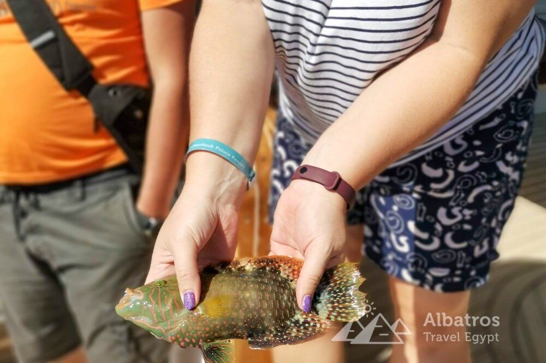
what is distance of the blue silicone wristband to the camera Answer: I'd say 566 millimeters.
Which object, the spot at [266, 309] or the spot at [440, 245], has more distance to the camera? Answer: The spot at [440, 245] is deeper.
Find the distance between the spot at [31, 286] and the camera. Answer: Roughly 838 millimeters.
Between the spot at [31, 286] and the blue silicone wristband at [224, 154], what's the distance? Answer: Somewhere around 426 millimeters.
At what distance from the camera does the spot at [478, 151] appear? Answer: Around 633 millimeters.
The spot at [478, 151] from the spot at [266, 309], distance? Answer: I get 273 millimeters.
